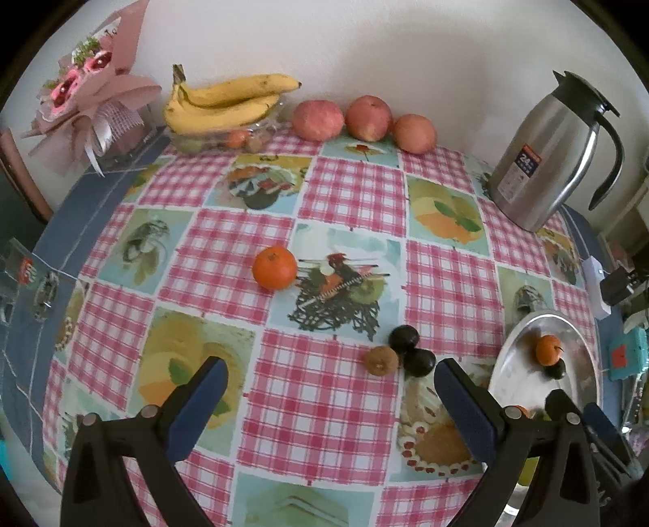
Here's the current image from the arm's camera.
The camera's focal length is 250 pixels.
1. Not the pixel distance, the real one: how far is pixel (419, 371) from pixel (252, 464)?
155 mm
2. Need depth of pixel (135, 242) from the camera.
238 mm
3. Camera-wise, pixel (222, 298) or pixel (462, 190), which is closer?
pixel (222, 298)
4. What distance is pixel (327, 337) from the camera at?
209 mm
